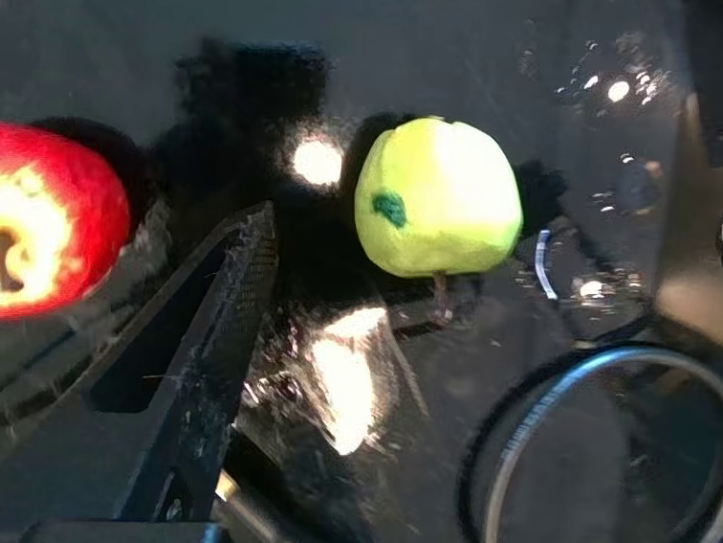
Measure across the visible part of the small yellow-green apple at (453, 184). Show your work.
Actual size ~ 3.5 cm
Edges: (382, 269), (492, 138)
Size in the image = sqrt((492 - 382)**2 + (269 - 138)**2) = 171 px
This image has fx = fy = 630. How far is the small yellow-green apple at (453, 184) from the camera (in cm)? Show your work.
Distance from the camera = focal length * actual size / size in the image = 630 * 3.5 / 171 = 12.9 cm
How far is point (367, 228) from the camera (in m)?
0.127
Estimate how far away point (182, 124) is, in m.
0.133
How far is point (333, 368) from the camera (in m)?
0.154
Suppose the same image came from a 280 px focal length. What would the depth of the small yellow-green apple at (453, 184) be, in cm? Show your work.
Distance from the camera = focal length * actual size / size in the image = 280 * 3.5 / 171 = 5.7 cm
